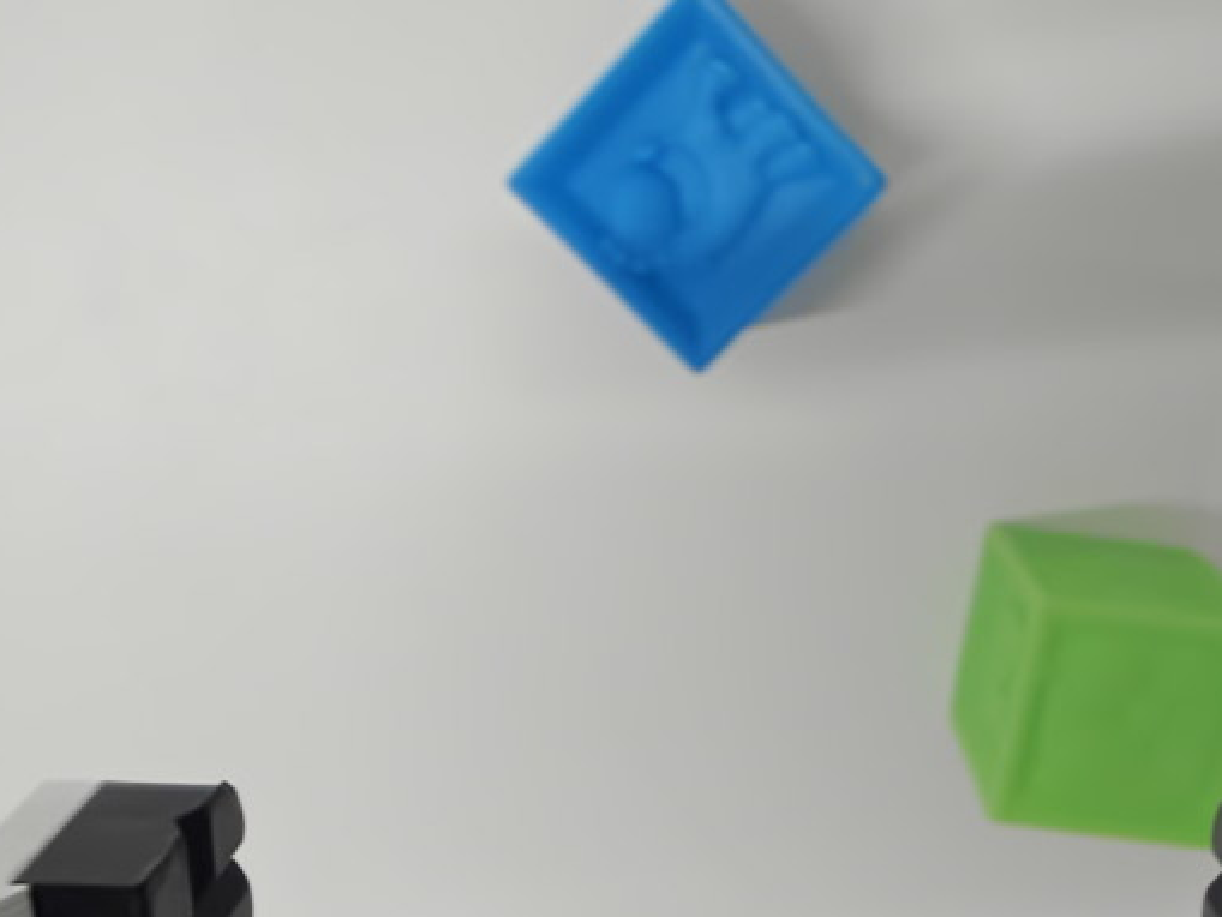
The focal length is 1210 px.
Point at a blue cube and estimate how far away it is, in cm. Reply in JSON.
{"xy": [699, 181], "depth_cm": 24.1}
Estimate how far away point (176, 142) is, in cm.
28.3
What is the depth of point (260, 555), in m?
0.31
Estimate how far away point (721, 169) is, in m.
0.24
